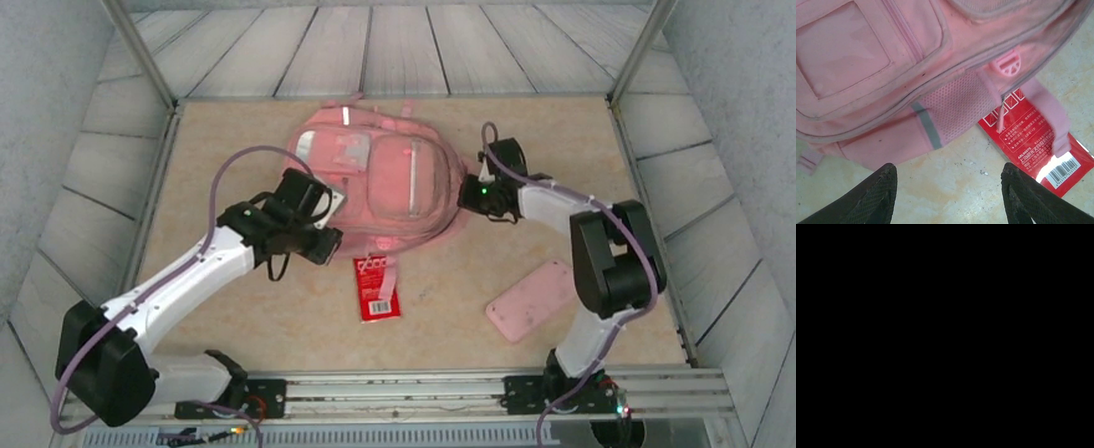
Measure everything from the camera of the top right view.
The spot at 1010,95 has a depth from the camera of 22 cm.
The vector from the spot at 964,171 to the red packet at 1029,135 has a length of 9 cm.
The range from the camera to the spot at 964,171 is 22 cm.
